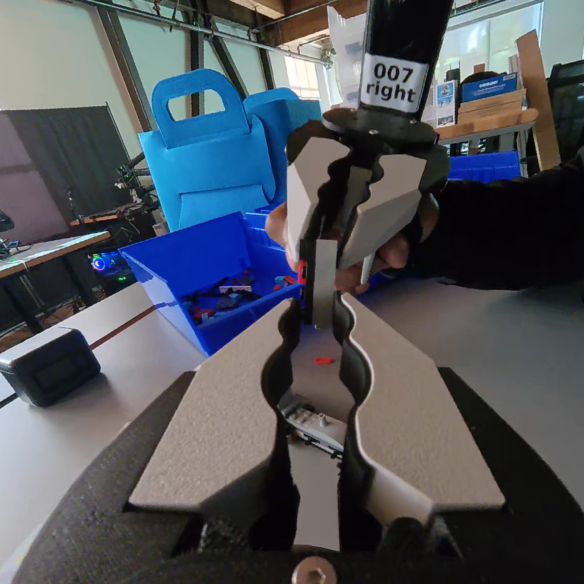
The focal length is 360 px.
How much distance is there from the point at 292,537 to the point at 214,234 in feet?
1.752

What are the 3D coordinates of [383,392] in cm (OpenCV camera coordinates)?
(2.3, 2.5, 8.4)

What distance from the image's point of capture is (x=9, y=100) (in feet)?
12.703

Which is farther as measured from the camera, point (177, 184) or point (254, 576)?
point (177, 184)

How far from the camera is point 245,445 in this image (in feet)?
0.236

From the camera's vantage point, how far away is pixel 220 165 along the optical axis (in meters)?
0.720

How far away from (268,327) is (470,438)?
0.215ft

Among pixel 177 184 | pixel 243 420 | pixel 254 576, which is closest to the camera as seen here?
pixel 254 576

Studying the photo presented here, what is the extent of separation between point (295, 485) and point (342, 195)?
18.4 cm

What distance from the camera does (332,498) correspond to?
8.15 inches

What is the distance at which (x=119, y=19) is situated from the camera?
4971 mm

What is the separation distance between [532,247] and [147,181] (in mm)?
4683

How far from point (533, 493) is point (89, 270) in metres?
4.106

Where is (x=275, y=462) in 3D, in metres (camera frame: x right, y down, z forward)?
(-0.003, 0.034, 0.068)

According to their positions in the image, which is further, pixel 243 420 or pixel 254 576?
pixel 243 420

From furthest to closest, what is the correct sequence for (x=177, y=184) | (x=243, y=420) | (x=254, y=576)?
(x=177, y=184) → (x=243, y=420) → (x=254, y=576)

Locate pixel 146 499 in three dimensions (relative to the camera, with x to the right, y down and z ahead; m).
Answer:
(-0.026, 0.038, 0.062)

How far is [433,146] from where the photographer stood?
225 mm

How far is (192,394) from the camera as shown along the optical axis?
0.087 m

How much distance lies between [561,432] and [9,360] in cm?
48.5

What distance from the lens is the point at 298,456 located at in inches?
9.65

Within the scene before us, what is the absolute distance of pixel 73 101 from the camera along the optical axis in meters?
4.423
